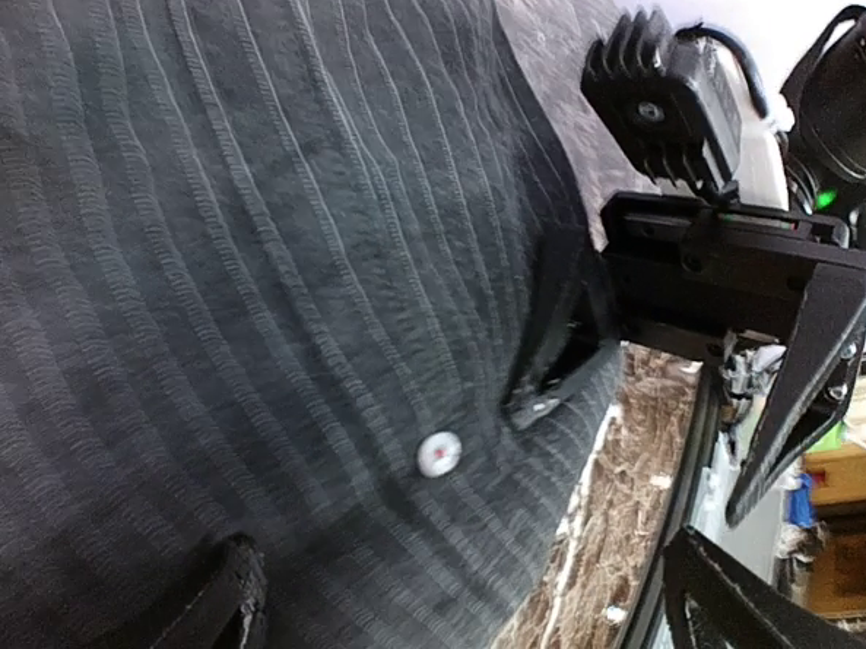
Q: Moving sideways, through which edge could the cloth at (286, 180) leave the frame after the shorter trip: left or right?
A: left
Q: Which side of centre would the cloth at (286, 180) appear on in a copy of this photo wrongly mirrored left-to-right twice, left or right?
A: left
